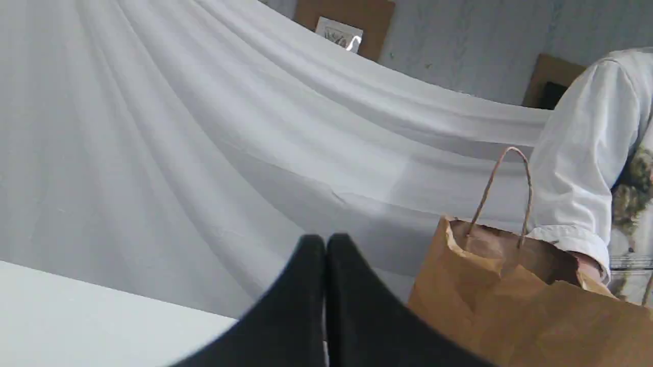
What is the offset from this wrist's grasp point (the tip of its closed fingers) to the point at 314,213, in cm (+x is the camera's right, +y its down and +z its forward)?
(-2.0, 12.6, 112.4)

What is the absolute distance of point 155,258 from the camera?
121.2cm

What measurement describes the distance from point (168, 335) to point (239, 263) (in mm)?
666

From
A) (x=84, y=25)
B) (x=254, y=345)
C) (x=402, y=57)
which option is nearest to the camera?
(x=254, y=345)

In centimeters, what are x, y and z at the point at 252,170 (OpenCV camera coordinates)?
(-18.2, 3.6, 122.0)

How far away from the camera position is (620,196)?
2.430 feet

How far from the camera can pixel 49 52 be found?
42.28 inches

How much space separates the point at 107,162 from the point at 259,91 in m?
0.418

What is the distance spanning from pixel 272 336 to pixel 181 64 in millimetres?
1186

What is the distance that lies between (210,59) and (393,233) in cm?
67.2

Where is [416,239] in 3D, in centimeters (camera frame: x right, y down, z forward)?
(26.2, 22.8, 127.0)

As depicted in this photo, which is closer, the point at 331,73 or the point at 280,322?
the point at 280,322

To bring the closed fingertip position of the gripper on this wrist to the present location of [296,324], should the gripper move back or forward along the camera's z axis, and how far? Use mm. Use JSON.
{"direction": "back", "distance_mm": 48}

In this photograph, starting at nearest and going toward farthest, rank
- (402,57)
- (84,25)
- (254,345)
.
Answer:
1. (254,345)
2. (84,25)
3. (402,57)

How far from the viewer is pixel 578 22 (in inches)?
141.12

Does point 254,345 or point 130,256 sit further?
point 130,256

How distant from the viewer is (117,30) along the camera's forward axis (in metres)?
1.129

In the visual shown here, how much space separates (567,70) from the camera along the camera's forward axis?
359.2 centimetres

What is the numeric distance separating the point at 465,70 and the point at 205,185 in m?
2.805

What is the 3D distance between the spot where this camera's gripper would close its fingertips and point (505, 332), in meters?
0.312

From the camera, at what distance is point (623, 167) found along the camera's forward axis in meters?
0.742

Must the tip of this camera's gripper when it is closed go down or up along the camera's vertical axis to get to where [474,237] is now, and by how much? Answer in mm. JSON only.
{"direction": "down", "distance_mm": 52}

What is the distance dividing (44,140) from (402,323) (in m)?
1.225

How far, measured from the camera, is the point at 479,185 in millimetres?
1275

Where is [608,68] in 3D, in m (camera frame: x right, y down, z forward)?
(0.463, -0.143, 0.747)

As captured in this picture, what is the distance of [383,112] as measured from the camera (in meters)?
1.218

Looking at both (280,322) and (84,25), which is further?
(84,25)
